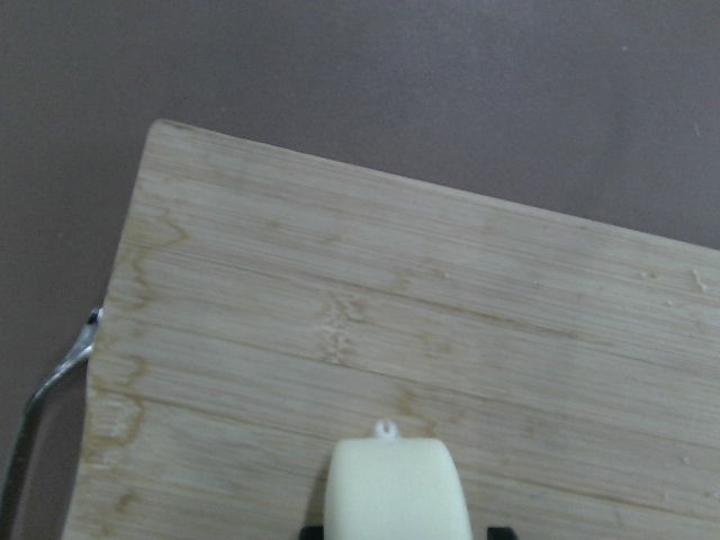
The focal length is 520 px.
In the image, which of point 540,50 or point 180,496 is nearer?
point 180,496

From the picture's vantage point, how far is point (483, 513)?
16.2 cm

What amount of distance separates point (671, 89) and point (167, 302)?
0.633ft

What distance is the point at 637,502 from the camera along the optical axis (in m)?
0.17

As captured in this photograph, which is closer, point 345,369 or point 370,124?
point 345,369

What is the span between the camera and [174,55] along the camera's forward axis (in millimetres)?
183

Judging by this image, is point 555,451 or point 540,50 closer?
point 555,451

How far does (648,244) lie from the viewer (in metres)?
0.17

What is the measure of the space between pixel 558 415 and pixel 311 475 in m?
0.08

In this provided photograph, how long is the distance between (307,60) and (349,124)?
0.03 m

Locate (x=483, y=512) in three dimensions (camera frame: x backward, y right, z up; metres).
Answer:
(-0.162, 0.038, -0.076)

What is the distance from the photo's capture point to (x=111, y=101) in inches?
7.12

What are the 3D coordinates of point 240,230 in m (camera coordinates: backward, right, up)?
(-0.164, -0.038, 0.012)

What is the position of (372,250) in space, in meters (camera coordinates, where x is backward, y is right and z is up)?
(-0.166, 0.004, 0.006)

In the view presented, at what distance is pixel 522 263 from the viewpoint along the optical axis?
16.8cm

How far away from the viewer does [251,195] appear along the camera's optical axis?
16.5 cm

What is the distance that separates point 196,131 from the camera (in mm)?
167

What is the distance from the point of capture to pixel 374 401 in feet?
0.53

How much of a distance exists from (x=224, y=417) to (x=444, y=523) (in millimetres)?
73

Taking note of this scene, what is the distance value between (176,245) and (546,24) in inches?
6.04

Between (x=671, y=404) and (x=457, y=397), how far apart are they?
2.75 inches
